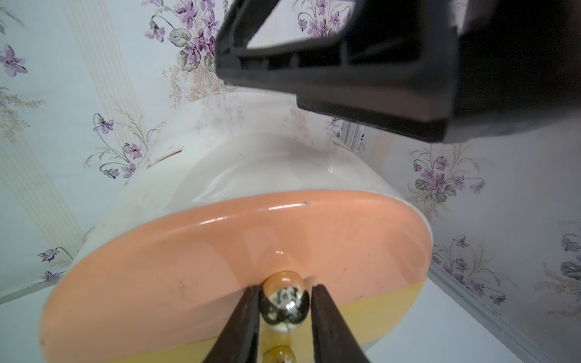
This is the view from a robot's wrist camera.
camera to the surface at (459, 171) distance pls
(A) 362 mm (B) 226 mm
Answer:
(A) 362 mm
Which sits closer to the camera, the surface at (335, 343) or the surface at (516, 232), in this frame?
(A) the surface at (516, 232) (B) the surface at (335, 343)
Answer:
(B) the surface at (335, 343)
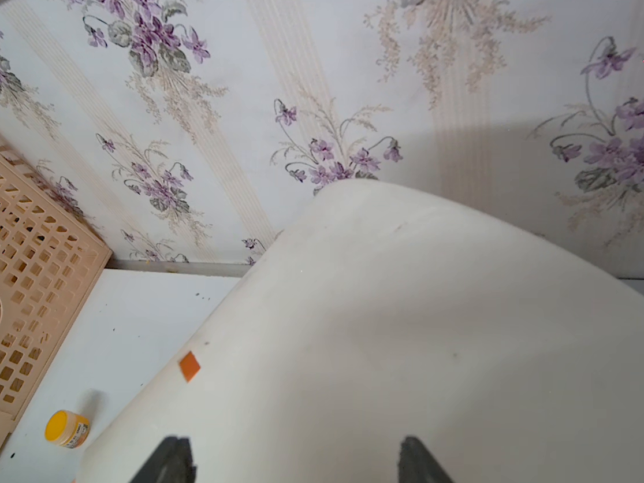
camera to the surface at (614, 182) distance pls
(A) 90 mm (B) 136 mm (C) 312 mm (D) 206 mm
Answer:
(C) 312 mm
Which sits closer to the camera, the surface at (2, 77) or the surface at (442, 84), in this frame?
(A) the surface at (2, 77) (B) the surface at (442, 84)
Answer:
(B) the surface at (442, 84)
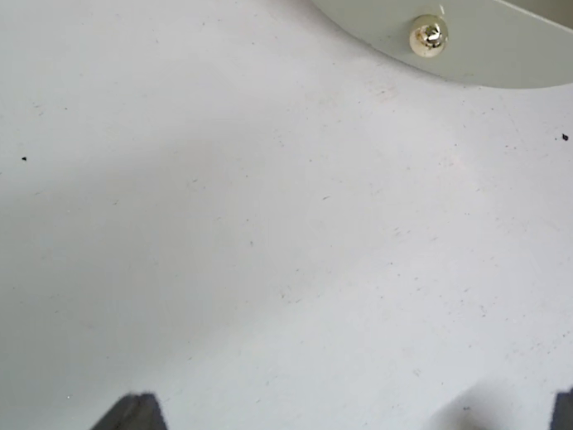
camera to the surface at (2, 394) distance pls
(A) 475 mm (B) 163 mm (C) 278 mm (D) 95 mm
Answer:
(C) 278 mm
